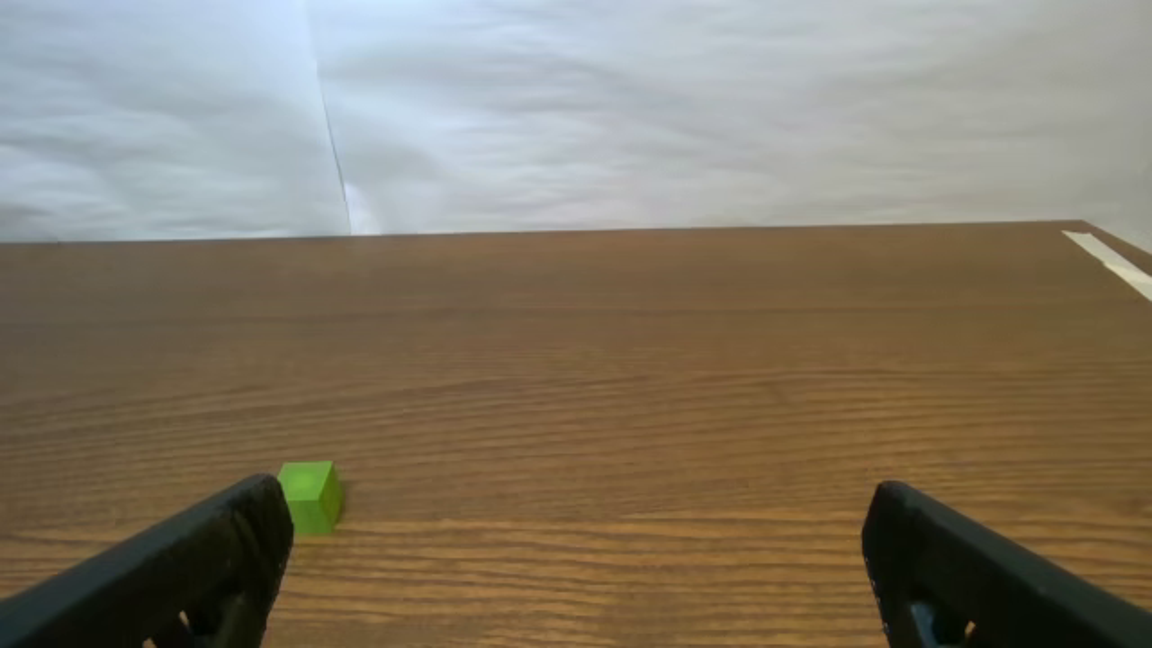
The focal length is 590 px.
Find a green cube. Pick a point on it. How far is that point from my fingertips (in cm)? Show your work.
Where the fingertips would meet: at (575, 511), depth ≈ 9.9 cm
Green cube: at (314, 494), depth ≈ 29.6 cm
Ahead = object depth - fingertip depth = 29.6 - 9.9 = 19.7 cm
Right of the fingertips ≈ -13.1 cm
Down from the fingertips ≈ 5.2 cm
Total distance = √(ahead² + right² + down²) = √(19.7² + (-13.1)² + 5.2²) = 24.2 cm
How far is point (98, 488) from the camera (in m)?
0.335
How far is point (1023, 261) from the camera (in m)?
0.563
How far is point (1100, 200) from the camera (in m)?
0.633
